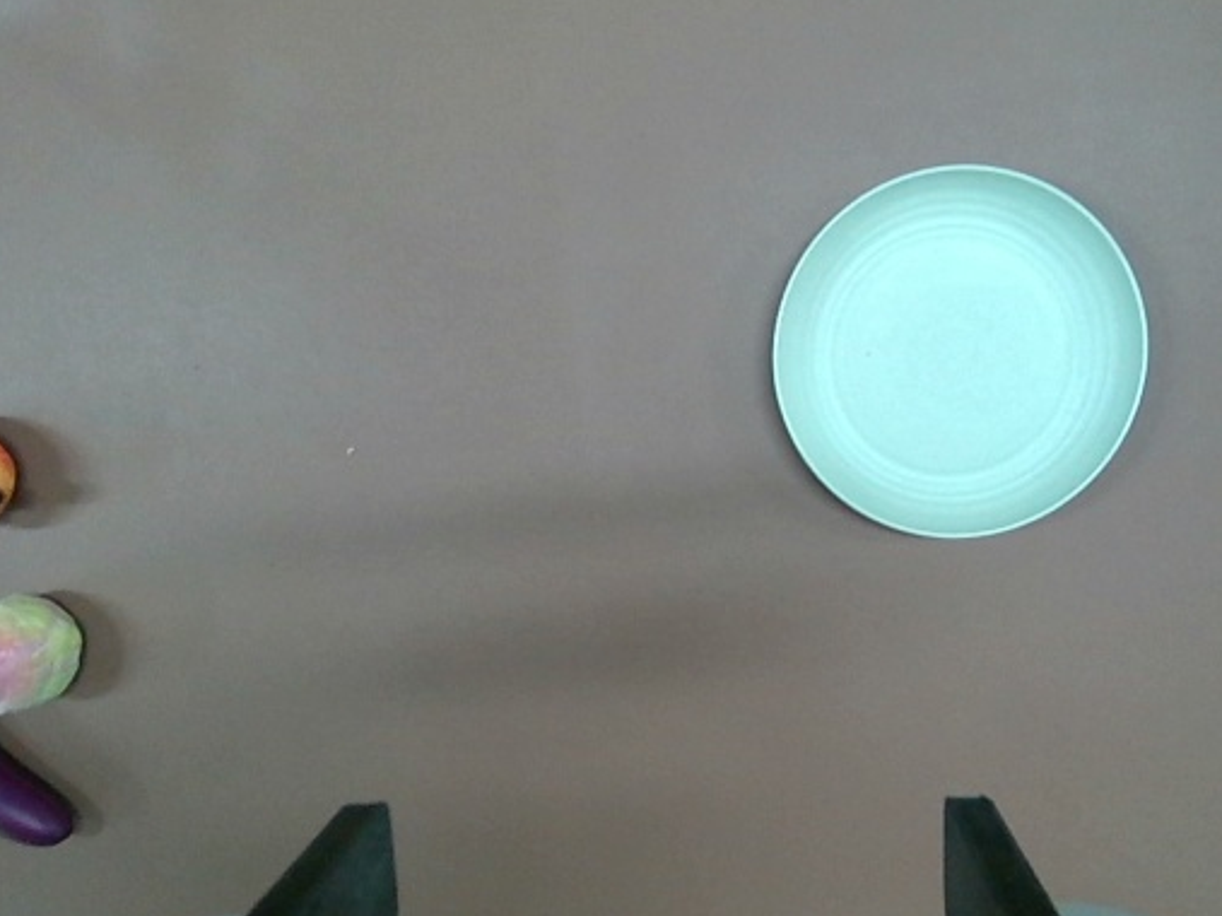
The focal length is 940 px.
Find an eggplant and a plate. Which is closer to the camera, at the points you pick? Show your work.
Eggplant: at (10, 799), depth ≈ 64.2 cm
Plate: at (962, 326), depth ≈ 58.3 cm
Compare the depths: 58.3 < 64.2
Closer to the camera: plate
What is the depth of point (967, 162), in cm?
57.6
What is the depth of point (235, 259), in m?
0.62
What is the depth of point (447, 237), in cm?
60.5
